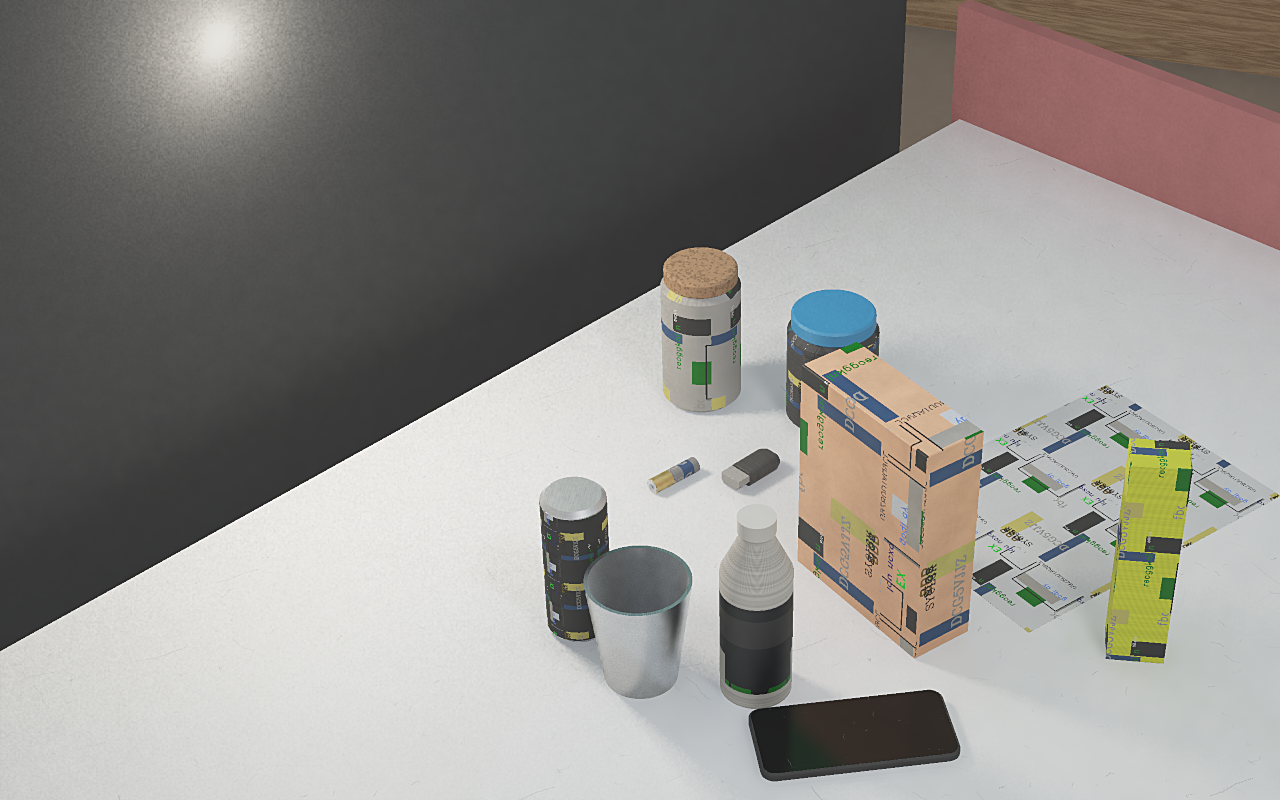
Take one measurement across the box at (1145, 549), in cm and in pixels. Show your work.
Actual span ≈ 4.7 cm
Opposite edges: (1116, 546), (1179, 554)
Span in the image = sqrt((1179 - 1116)^2 + (554 - 546)^2) = 64 px
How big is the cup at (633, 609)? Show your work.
Actual span ≈ 11.7 cm
Opposite edges: (620, 694), (643, 545)
Span in the image = sqrt((643 - 620)^2 + (694 - 545)^2) = 151 px
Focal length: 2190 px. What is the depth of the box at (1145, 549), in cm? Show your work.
Depth = focal length * actual span / span in the image = 2190 * 4.7 / 64 = 160.8 cm
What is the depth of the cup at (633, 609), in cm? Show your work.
Depth = focal length * actual span / span in the image = 2190 * 11.7 / 151 = 169.7 cm
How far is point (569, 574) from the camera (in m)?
1.724
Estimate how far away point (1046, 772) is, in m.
1.638
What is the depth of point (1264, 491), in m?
1.906
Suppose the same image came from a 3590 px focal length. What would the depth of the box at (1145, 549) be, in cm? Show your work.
Depth = focal length * actual span / span in the image = 3590 * 4.7 / 64 = 263.6 cm
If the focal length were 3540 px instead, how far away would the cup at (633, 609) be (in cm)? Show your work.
Depth = focal length * actual span / span in the image = 3540 * 11.7 / 151 = 274.3 cm
